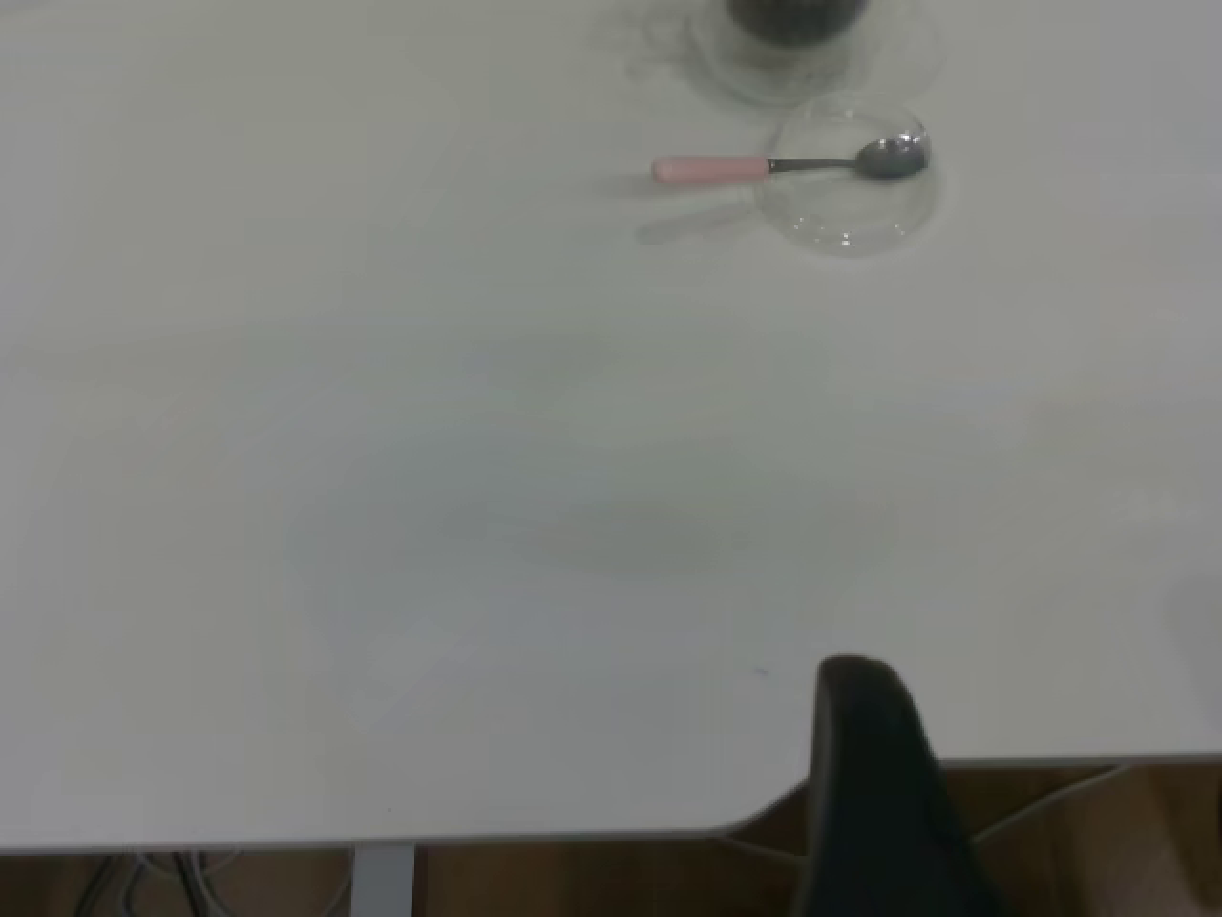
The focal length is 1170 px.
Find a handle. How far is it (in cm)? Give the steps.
Location: (676, 170)
Opposite edges: (653, 170), (770, 170)
Apparent span = 770 - 653 = 117 px
Actual span ≈ 5.6 cm
Distance = focal length * actual span / apparent span = 1170 * 5.6 / 117 = 56.0 cm
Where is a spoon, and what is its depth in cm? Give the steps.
Location: (898, 157)
Opposite edges: (656, 180), (927, 153)
Apparent span = sqrt((927 - 656)^2 + (180 - 153)^2) = 272 px
Actual span ≈ 13.2 cm
Distance = focal length * actual span / apparent span = 1170 * 13.2 / 272 = 56.8 cm
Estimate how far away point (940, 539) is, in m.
0.484
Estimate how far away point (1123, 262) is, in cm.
54.2
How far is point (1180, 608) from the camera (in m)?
0.471
